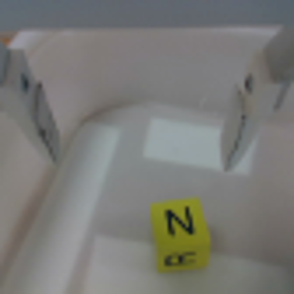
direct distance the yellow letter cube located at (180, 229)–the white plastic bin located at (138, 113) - 15 cm
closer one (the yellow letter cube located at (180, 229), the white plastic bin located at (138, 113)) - The yellow letter cube
